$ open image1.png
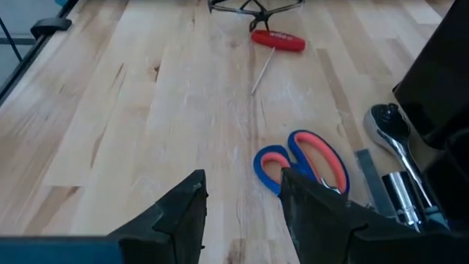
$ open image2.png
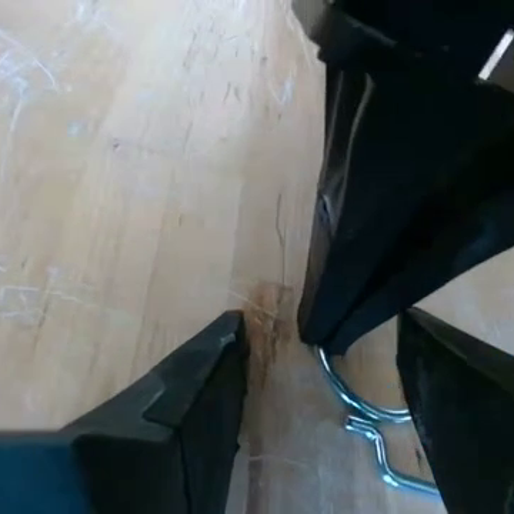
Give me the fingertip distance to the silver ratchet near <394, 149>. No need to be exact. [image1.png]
Estimated at 209 mm.
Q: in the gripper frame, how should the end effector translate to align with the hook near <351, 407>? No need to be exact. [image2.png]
Move the gripper 8 mm to the right and 15 mm down.
